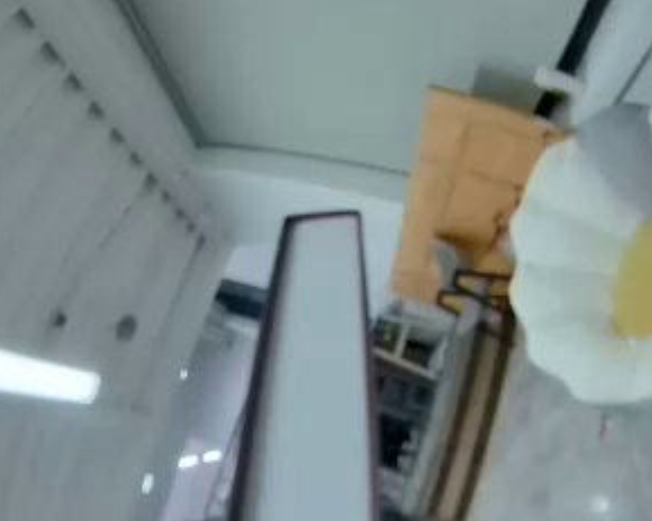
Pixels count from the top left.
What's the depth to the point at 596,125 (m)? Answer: 0.832 metres.
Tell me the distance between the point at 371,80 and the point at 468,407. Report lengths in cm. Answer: 225.1 centimetres.
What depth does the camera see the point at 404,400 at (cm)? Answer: 316.8 centimetres.
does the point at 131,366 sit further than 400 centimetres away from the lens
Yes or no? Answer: No.
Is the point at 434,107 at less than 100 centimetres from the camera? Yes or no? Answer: No.
